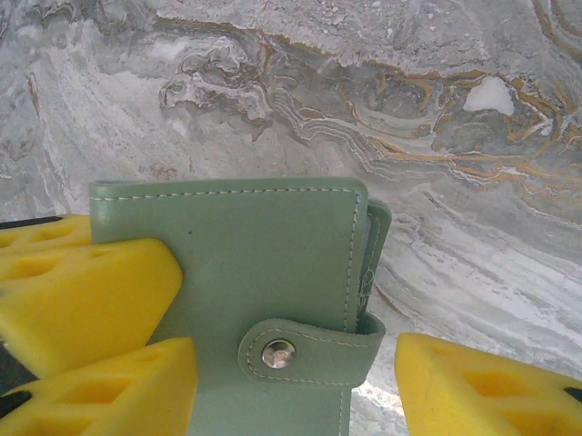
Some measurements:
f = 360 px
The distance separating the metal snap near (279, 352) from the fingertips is 1 centimetre.
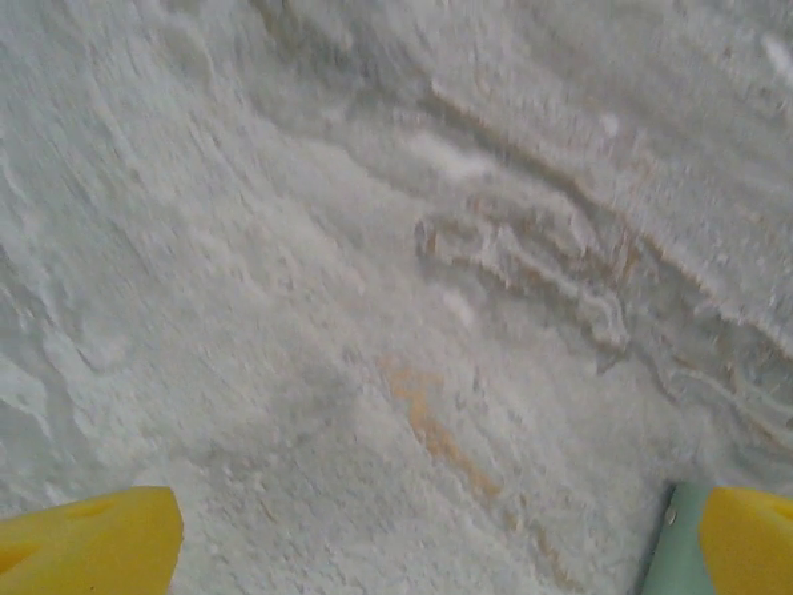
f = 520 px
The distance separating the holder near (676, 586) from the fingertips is 18 centimetres.
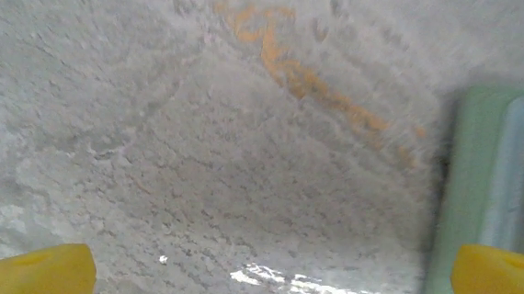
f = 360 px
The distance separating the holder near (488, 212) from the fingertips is 7 centimetres.
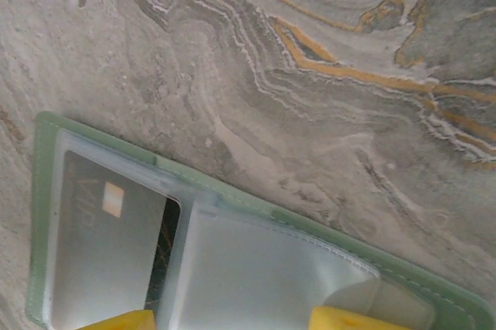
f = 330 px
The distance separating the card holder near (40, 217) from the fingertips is 11 centimetres.
